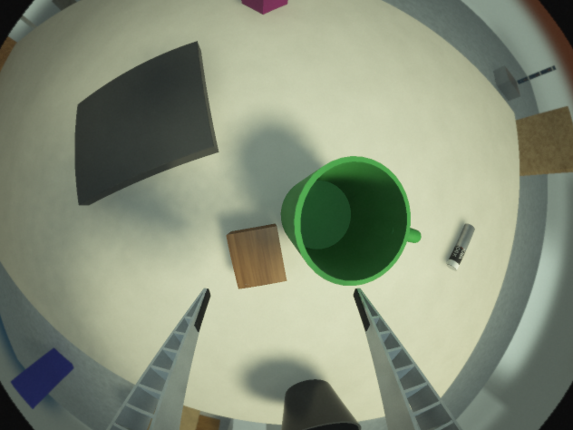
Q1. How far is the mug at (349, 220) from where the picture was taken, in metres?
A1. 0.192 m

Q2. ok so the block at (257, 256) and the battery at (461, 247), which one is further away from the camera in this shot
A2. the battery

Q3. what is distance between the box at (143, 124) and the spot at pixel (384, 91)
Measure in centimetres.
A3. 26.5 cm

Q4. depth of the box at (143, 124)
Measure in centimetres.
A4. 15.1 cm

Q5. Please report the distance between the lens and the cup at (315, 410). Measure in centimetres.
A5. 14.4 cm

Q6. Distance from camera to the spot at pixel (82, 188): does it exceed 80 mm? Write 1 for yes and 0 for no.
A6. 1

